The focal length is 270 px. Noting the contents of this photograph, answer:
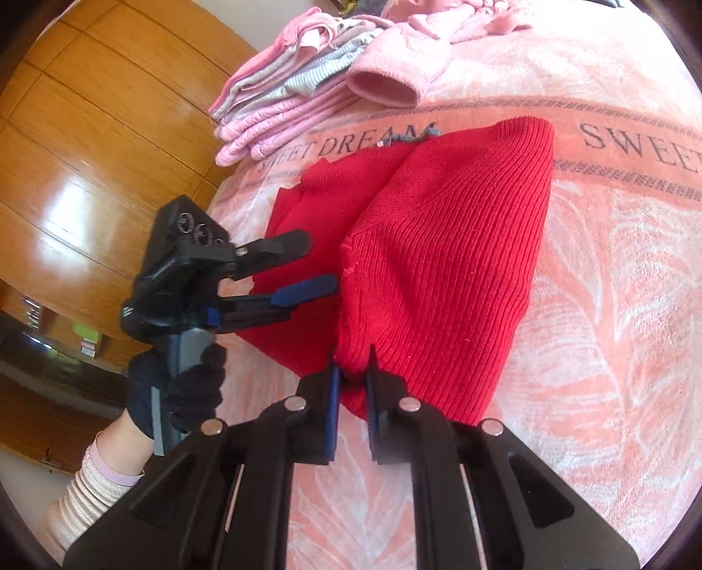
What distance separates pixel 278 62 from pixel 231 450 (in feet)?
1.842

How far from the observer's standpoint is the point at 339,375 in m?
0.107

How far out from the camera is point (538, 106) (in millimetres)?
195

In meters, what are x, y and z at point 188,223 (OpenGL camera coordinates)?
(-0.138, 0.054, -0.191)

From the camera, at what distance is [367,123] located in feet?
1.180

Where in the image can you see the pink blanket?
[614, 306]

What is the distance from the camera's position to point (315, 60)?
13.90 inches

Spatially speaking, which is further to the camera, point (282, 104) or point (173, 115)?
point (173, 115)

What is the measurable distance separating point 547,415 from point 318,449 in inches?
5.58

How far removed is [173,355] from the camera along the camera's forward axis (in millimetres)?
165

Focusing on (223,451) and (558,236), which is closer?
(223,451)

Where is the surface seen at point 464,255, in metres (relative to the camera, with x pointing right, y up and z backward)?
(0.060, 0.017, -0.134)

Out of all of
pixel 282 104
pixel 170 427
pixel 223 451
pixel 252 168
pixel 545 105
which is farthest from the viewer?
pixel 252 168

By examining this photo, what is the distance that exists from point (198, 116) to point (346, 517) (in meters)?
2.032

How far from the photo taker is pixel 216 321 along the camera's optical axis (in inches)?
7.82

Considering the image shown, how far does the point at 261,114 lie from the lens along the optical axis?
43.8 centimetres

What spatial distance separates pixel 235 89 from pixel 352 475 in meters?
0.692

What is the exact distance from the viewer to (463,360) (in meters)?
0.125
